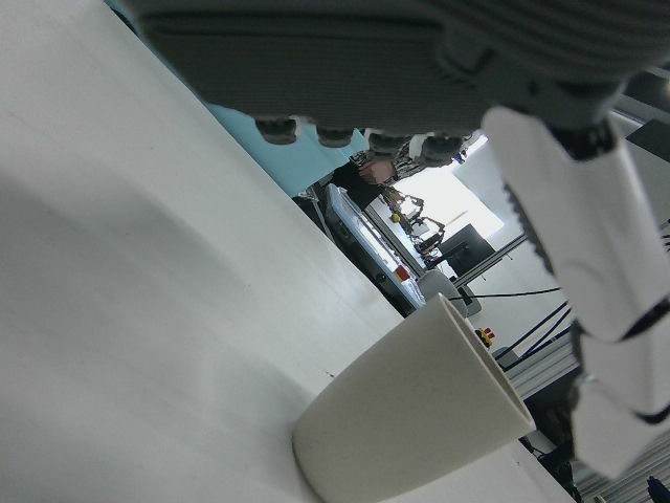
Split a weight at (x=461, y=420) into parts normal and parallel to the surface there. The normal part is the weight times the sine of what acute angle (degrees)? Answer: approximately 4°
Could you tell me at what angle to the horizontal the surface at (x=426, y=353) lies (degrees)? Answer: approximately 84°
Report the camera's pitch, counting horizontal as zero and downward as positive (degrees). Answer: approximately 11°
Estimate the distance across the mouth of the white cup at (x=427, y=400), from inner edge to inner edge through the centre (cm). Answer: approximately 6.2cm
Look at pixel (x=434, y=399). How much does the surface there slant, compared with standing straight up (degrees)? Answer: approximately 5°
